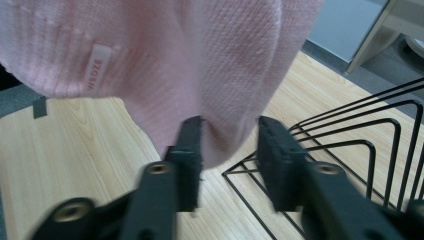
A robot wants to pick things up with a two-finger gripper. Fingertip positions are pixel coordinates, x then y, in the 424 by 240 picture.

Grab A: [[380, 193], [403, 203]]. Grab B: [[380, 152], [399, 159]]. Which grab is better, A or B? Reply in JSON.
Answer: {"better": "B", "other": "off_balance"}

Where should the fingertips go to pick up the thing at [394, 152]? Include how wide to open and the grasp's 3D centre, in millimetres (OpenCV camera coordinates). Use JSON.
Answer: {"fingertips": [[378, 151], [400, 160]], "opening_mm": 30, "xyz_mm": [271, 55, 329]}

